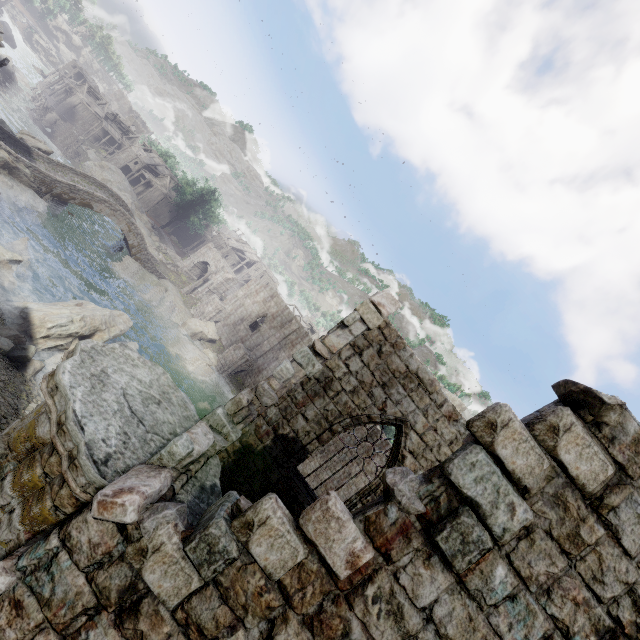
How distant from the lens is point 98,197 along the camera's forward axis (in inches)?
1227

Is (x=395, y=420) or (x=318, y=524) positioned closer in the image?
(x=318, y=524)

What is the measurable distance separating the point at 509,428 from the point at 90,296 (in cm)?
3196

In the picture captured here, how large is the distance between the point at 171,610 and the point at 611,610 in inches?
142

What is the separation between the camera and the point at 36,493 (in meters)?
3.23

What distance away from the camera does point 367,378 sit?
8266 millimetres

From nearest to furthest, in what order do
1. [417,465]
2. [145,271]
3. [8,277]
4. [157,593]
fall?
[157,593] < [417,465] < [8,277] < [145,271]

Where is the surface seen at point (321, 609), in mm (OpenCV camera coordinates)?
(12, 2378, 2629)

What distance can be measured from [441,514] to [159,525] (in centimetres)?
235

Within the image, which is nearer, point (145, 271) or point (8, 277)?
point (8, 277)

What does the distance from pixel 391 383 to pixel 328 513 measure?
590cm

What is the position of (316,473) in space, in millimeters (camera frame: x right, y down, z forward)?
(-337, 14773, 30797)

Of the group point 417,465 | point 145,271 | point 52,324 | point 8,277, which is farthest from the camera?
point 145,271

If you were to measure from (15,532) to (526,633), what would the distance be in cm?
471

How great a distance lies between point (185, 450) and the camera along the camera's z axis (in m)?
3.44

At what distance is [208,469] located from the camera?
4.47 m

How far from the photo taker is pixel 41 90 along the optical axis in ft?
237

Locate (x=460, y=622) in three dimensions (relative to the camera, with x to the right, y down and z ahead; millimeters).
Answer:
(1151, 2478, 2621)

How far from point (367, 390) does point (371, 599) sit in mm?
5685

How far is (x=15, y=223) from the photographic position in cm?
2336

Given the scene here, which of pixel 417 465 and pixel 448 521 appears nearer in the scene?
pixel 448 521

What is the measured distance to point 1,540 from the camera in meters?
3.11

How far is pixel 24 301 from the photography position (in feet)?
54.4
